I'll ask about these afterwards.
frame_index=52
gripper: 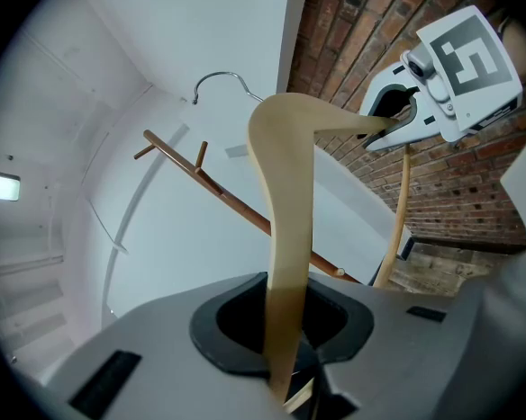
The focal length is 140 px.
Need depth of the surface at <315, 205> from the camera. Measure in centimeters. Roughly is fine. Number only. 80
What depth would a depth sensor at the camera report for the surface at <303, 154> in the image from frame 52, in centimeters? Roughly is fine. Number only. 10
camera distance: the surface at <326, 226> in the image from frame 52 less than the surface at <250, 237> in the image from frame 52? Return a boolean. True
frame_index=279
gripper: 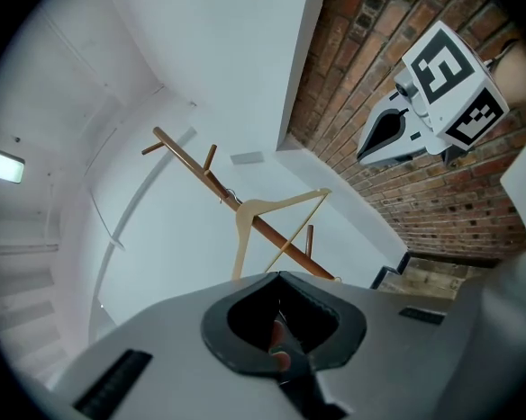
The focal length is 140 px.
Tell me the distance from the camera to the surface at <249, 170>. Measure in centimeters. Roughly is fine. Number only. 98
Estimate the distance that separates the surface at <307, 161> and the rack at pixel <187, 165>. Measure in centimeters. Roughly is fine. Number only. 71
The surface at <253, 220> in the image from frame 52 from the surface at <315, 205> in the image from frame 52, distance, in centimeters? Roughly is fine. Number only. 57
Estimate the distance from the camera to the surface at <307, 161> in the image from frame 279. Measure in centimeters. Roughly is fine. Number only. 83
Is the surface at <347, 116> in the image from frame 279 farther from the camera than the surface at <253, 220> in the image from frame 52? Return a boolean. True
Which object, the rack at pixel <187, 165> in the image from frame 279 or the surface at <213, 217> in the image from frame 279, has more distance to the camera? surface at <213, 217> in the image from frame 279
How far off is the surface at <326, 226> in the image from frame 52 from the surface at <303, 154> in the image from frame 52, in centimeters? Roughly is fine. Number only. 81
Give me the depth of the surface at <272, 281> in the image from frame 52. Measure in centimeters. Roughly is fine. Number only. 8
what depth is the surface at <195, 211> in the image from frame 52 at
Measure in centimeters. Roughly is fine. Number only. 93
